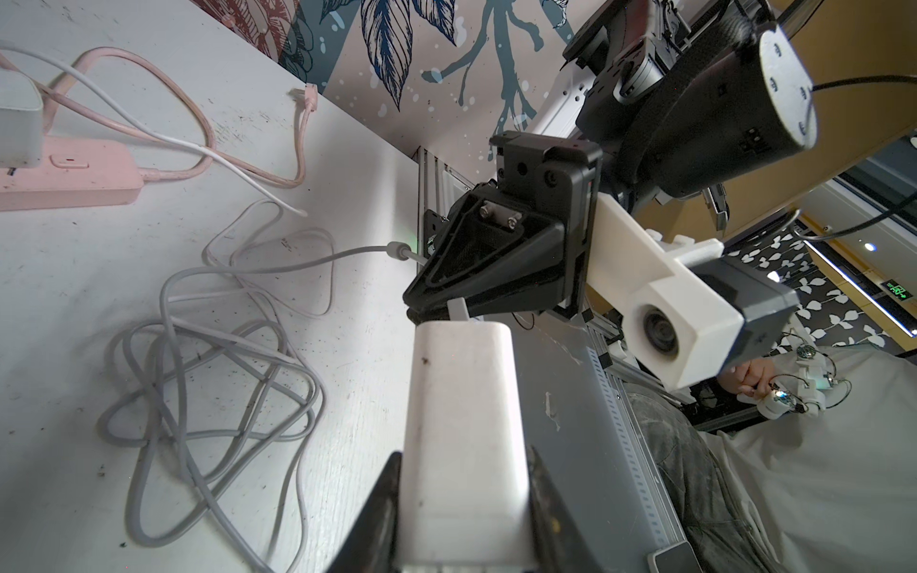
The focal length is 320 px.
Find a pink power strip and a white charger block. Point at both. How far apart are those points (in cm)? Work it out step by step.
Pink power strip: at (87, 174), depth ≈ 24.8 cm
White charger block: at (463, 490), depth ≈ 7.1 cm
Gap across the image ≈ 31.1 cm
Depth gap = 24.8 − 7.1 = 17.7 cm
Distance = √(gap across the image² + depth gap²) = √(31.1² + 17.7²) = 35.8 cm
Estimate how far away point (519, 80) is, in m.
0.670
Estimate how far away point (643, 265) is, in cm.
14.0
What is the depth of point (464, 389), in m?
0.087
